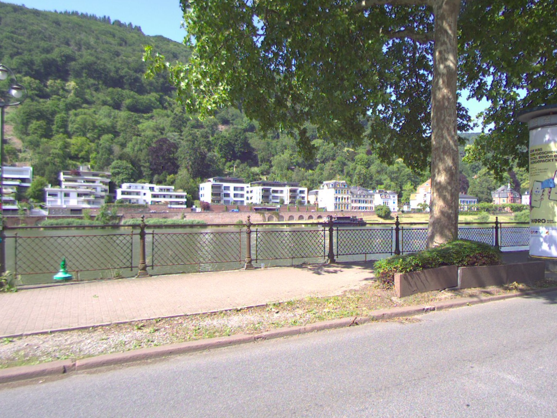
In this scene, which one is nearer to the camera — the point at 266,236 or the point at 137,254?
the point at 137,254

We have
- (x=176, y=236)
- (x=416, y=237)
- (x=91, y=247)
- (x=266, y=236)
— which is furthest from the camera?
(x=416, y=237)

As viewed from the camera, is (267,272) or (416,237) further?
(416,237)

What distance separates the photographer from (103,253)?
872 cm

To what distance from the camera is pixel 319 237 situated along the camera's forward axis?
1126 cm

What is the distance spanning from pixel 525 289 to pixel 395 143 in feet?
33.5

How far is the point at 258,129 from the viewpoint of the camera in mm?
9746

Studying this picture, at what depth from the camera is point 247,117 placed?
1037 centimetres

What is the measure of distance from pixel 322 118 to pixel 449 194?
3.25m

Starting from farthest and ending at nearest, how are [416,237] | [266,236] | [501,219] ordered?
[501,219] → [416,237] → [266,236]

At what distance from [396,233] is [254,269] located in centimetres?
511

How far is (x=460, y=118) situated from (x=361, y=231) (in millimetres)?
6896

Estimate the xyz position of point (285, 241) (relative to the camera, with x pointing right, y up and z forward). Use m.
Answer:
(0.20, -0.84, 10.78)

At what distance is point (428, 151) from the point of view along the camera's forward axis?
8.90 metres

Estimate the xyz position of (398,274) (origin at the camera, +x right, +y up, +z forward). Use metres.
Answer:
(2.14, -1.12, 7.04)

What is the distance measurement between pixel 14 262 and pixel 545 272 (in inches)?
456

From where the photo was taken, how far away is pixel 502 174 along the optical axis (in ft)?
74.5

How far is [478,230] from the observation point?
14.3 metres

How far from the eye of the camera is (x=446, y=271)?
7.55 metres

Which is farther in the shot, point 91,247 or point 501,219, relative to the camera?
point 501,219

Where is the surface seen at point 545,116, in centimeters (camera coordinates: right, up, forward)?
(721, 240, 1036)

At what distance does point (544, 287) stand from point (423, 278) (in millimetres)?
3016

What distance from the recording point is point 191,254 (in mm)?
9540
